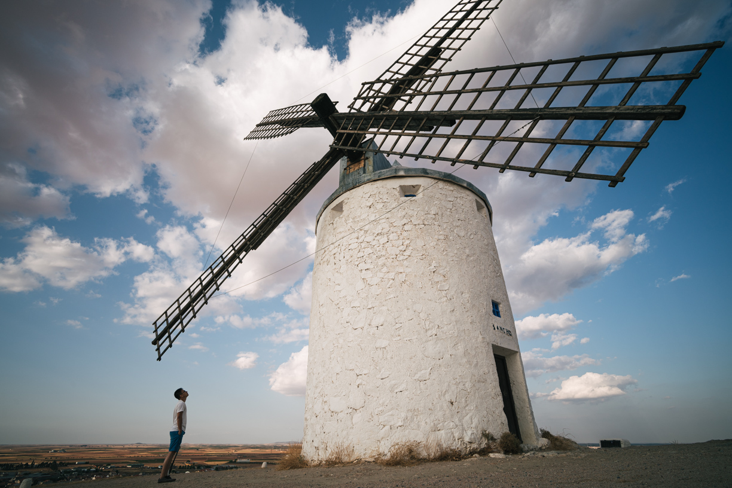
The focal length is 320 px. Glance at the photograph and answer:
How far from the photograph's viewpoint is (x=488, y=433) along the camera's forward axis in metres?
5.46

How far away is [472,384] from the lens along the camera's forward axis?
18.6ft

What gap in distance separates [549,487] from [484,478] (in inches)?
27.9

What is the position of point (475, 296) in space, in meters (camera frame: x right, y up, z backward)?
(2.25, -1.07, -6.51)

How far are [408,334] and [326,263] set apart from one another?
271cm

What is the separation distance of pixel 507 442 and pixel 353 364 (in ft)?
9.62

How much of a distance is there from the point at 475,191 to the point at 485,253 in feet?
5.57

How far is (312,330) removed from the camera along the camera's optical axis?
7.27 m

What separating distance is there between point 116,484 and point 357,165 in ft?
26.8

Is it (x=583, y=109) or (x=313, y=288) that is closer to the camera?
(x=583, y=109)

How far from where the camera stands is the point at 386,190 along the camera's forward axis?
7410 millimetres

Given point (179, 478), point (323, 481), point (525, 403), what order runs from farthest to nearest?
point (525, 403) > point (179, 478) > point (323, 481)

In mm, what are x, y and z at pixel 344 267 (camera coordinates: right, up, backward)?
(-488, -528, -7102)

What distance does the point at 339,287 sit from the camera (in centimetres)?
698

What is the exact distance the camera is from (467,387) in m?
5.61

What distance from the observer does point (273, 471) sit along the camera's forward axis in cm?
609

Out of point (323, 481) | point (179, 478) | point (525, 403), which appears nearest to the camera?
point (323, 481)

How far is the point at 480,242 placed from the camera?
7.36 meters

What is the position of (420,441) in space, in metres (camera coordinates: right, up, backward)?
(0.88, -3.22, -5.17)

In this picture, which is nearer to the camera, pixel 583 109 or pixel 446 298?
pixel 583 109

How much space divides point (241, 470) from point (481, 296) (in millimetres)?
6564

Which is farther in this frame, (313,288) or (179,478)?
(313,288)

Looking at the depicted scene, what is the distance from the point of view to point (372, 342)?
6059 millimetres
